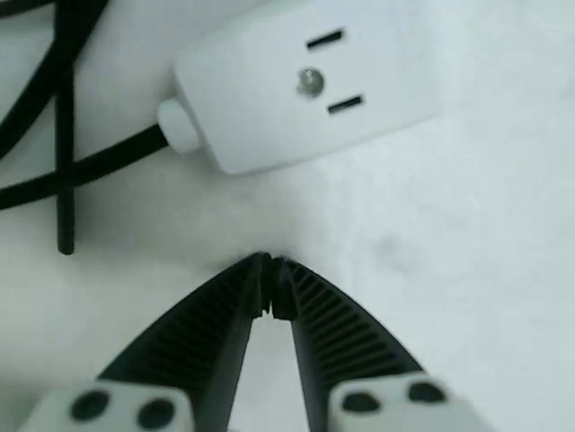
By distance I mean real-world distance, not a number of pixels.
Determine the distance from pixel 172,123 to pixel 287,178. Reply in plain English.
A straight line from pixel 172,123 to pixel 287,178 would be 36 mm long.

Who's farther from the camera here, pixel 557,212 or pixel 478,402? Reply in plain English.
In this photo, of pixel 557,212 and pixel 478,402, the more distant one is pixel 478,402.

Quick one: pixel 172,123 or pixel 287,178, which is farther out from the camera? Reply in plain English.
Comparing how far pixel 287,178 and pixel 172,123 are from the camera, the farther is pixel 287,178.

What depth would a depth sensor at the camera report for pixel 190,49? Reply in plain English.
From the viewpoint of this photo, pixel 190,49 is 80 mm away.

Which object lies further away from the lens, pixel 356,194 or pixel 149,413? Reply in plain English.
Ranking pixel 356,194 and pixel 149,413 by depth, the farther comes out as pixel 356,194.

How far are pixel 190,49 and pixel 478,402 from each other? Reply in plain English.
Taking depth into account, pixel 190,49 and pixel 478,402 are 145 mm apart.

